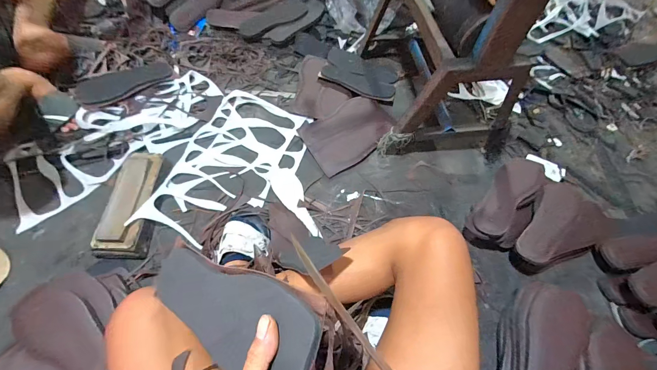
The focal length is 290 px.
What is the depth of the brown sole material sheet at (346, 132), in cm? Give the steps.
Endpoints: (312, 156), (387, 112)
Physical size ~ 24.7 cm
Size in the image = sqrt((387 - 312)**2 + (156 - 112)**2) = 87 px
Depth = focal length * physical size / size in the image = 290 * 24.7 / 87 = 82.3 cm
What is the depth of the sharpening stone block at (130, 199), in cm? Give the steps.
Endpoints: (141, 152), (116, 258)
Physical size ~ 24.5 cm
Size in the image = sqrt((141 - 116)**2 + (258 - 152)**2) = 109 px
Depth = focal length * physical size / size in the image = 290 * 24.5 / 109 = 65.2 cm
